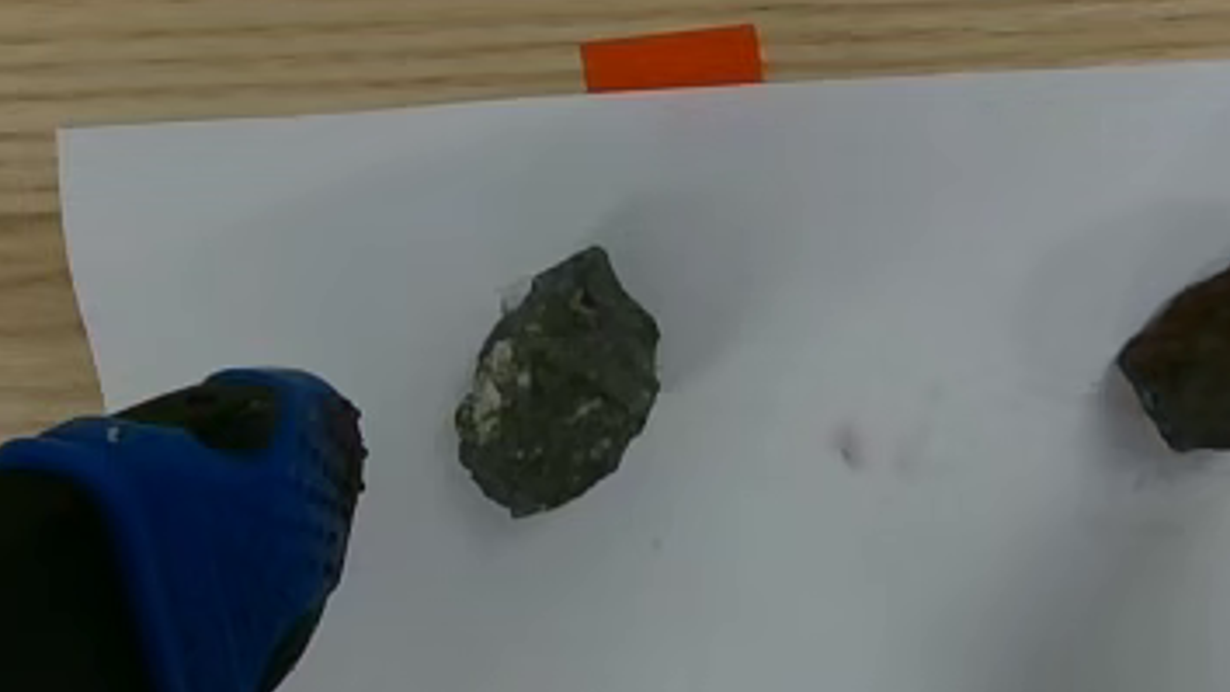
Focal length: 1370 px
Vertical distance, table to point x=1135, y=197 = 0.0 centimetres
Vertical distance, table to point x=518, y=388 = 1.6 centimetres
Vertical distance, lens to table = 15.8 centimetres
